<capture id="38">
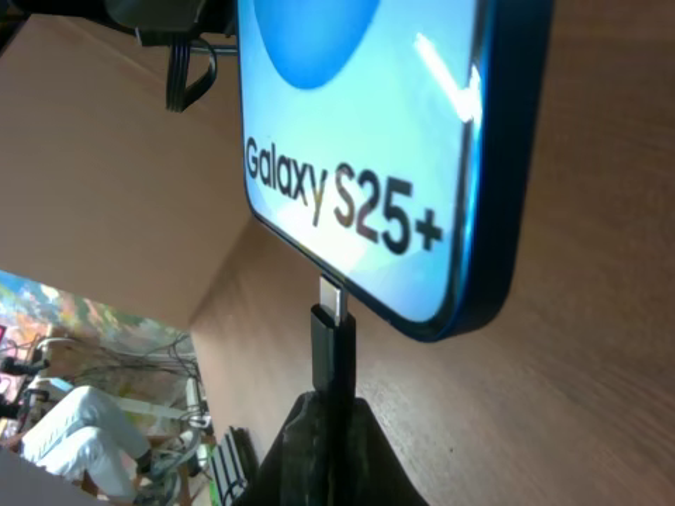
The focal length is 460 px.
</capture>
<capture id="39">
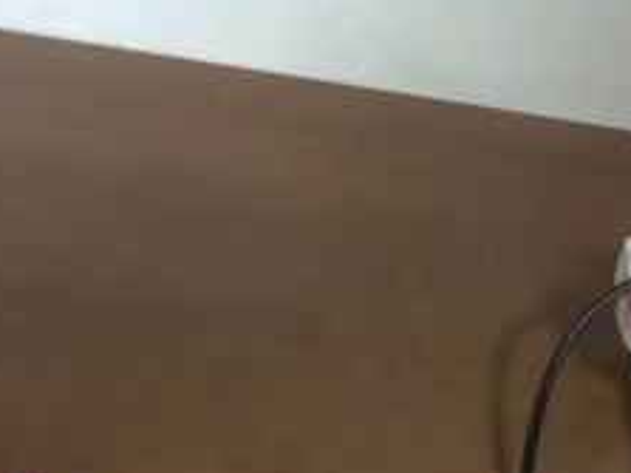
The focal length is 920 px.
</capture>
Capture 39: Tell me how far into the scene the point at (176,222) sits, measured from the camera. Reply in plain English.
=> Judging by eye, the point at (176,222) is 46.2 centimeters from the camera.
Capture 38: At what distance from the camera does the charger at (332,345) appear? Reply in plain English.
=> The distance from the camera to the charger at (332,345) is 8.9 centimeters.
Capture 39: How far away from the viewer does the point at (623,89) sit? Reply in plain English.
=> Seen from the camera, the point at (623,89) lies at a depth of 60.7 centimeters.
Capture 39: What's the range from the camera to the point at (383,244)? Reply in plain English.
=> The range from the camera to the point at (383,244) is 46.2 centimeters.
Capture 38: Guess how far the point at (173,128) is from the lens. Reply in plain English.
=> Judging by eye, the point at (173,128) is 74.7 centimeters from the camera.
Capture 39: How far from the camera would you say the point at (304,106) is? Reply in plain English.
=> Measured from the camera, the point at (304,106) is 59.0 centimeters away.
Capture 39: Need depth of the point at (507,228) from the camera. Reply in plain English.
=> The camera sees the point at (507,228) at a depth of 48.8 centimeters.
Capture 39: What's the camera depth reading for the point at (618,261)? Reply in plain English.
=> Along the camera's viewing axis, the point at (618,261) is 43.5 centimeters out.
